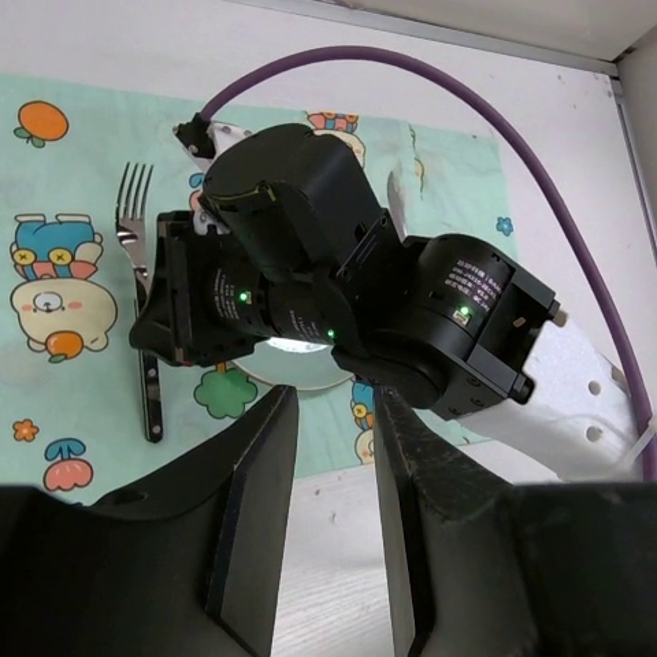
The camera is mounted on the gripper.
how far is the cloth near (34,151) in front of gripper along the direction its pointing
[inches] around 12.0 inches
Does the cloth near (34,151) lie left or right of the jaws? left
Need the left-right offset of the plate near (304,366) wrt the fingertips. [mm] left by 38 millimetres
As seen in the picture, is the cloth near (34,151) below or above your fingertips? above
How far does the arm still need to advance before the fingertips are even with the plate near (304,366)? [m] around 0.209 metres
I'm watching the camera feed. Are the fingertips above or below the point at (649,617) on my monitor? above
